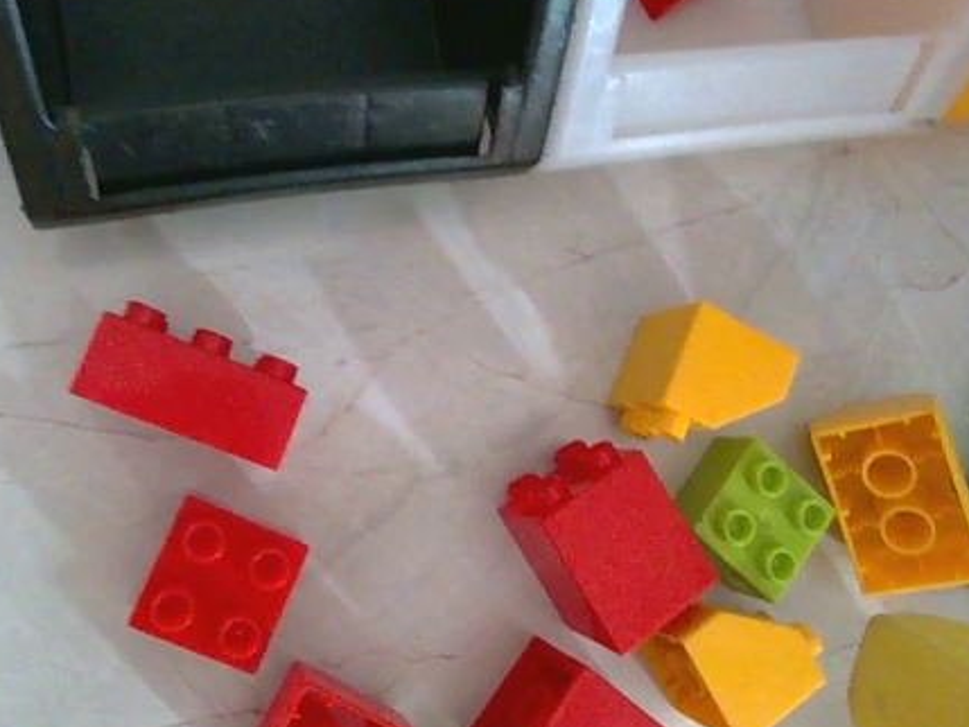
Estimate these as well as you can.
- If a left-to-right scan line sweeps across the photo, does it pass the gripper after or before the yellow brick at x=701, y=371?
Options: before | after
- before
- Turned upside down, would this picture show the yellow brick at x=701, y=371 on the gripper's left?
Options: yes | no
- yes
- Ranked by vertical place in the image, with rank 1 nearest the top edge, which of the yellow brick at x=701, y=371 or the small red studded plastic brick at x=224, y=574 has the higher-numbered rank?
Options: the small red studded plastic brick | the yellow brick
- the small red studded plastic brick
